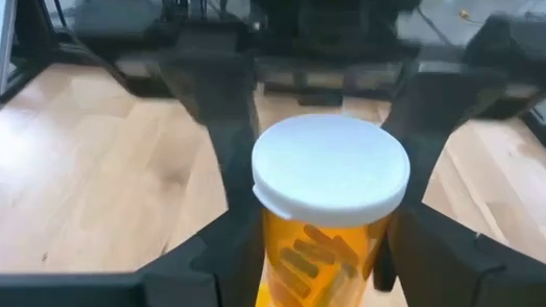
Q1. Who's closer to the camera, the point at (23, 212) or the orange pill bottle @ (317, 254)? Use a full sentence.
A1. The nearer to the camera, of the point at (23, 212) and the orange pill bottle @ (317, 254), is the orange pill bottle @ (317, 254).

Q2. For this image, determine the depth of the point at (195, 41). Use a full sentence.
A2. The estimated depth of the point at (195, 41) from the camera is 4.8 inches.

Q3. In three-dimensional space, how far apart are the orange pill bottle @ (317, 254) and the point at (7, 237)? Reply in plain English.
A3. Straight-line distance, the orange pill bottle @ (317, 254) to the point at (7, 237): 11.8 inches.

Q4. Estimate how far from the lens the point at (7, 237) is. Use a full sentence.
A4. The depth of the point at (7, 237) is 11.3 inches.

